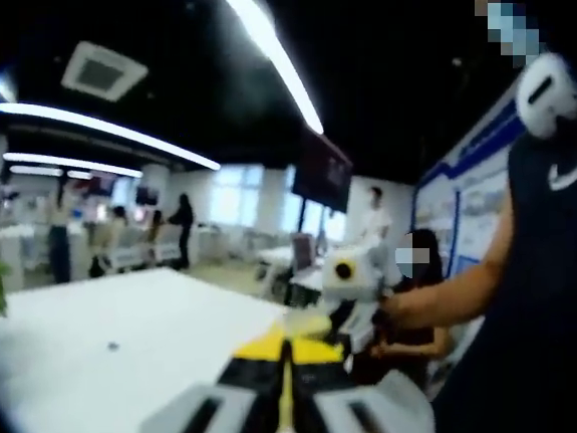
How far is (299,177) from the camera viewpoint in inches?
35.16

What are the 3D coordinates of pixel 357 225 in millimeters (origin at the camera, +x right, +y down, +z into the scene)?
(1390, 166, 4070)

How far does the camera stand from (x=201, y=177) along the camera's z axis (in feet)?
17.145

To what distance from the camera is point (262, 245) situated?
172.00 inches

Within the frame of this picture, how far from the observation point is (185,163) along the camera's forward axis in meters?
5.527

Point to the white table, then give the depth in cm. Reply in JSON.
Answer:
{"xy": [125, 348], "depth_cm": 35.4}

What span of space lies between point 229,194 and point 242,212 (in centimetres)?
60.8

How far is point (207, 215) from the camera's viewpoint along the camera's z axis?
4.955 metres

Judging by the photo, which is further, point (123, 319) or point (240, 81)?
point (240, 81)

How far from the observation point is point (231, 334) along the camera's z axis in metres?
0.593

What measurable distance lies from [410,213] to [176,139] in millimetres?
5267

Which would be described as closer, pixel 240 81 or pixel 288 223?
pixel 240 81

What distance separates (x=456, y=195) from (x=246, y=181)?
4.231 metres

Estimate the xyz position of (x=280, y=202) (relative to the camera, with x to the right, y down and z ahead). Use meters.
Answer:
(-0.173, -0.304, 4.569)

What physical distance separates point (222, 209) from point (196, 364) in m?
4.717

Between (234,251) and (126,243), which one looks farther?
(234,251)

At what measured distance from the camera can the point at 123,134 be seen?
8.955 ft

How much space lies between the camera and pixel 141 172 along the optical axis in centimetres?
475.7
